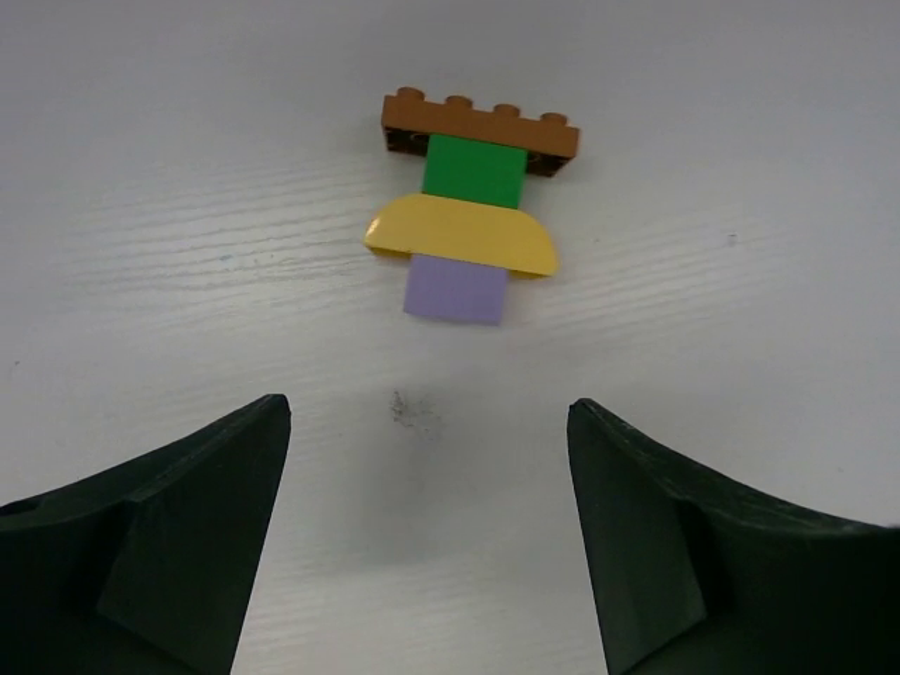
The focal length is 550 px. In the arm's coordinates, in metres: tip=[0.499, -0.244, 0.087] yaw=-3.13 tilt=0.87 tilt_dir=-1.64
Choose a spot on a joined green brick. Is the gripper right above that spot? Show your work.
Joined green brick: pixel (467, 169)
Going straight down, the gripper lands at: (414, 388)
Error right in the picture ≈ 0.015 m
Error up in the picture ≈ 0.073 m
Picture right, in the arm's axes = (cos(yaw), sin(yaw)) = (cos(-3.13), sin(-3.13)) = (-1.000, -0.012)
Picture up, in the arm's axes = (-sin(yaw), cos(yaw)) = (0.012, -1.000)
Move = error right × picture right + error up × picture up = 0.015 × (-1.000, -0.012) + 0.073 × (0.012, -1.000) = (-0.014, -0.073) m
New position = tip + move = (0.499, -0.244) + (-0.014, -0.073) = (0.485, -0.317) m
Length of the move = √((-0.014)² + (-0.073)²) = 0.074 m
Lined up (within 0.02 m)? 0.074 ≥ 0.02, so no
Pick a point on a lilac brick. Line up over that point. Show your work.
Lilac brick: pixel (445, 288)
Going straight down, the gripper lands at: (414, 388)
Error right in the picture ≈ 0.007 m
Error up in the picture ≈ 0.035 m
Picture right, in the arm's axes = (cos(yaw), sin(yaw)) = (cos(-3.13), sin(-3.13)) = (-1.000, -0.012)
Picture up, in the arm's axes = (-sin(yaw), cos(yaw)) = (0.012, -1.000)
Move = error right × picture right + error up × picture up = 0.007 × (-1.000, -0.012) + 0.035 × (0.012, -1.000) = (-0.007, -0.035) m
New position = tip + move = (0.499, -0.244) + (-0.007, -0.035) = (0.492, -0.279) m
Length of the move = √((-0.007)² + (-0.035)²) = 0.036 m
Lined up to begin with (within 0.02 m)? 0.036 ≥ 0.02, so no
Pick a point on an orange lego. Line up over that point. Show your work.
Orange lego: pixel (411, 118)
Going straight down, the gripper lands at: (414, 388)
Error right in the picture ≈ -0.003 m
Error up in the picture ≈ 0.088 m
Picture right, in the arm's axes = (cos(yaw), sin(yaw)) = (cos(-3.13), sin(-3.13)) = (-1.000, -0.012)
Picture up, in the arm's axes = (-sin(yaw), cos(yaw)) = (0.012, -1.000)
Move = error right × picture right + error up × picture up = -0.003 × (-1.000, -0.012) + 0.088 × (0.012, -1.000) = (0.004, -0.088) m
New position = tip + move = (0.499, -0.244) + (0.004, -0.088) = (0.503, -0.332) m
Length of the move = √(0.004² + (-0.088)²) = 0.088 m
Lined up to begin with (within 0.02 m)? 0.088 ≥ 0.02, so no
